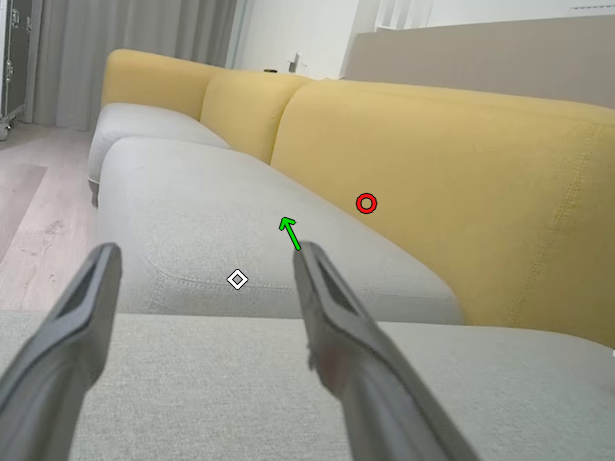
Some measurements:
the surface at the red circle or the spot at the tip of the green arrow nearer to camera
The spot at the tip of the green arrow
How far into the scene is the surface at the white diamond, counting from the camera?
About 0.607 metres
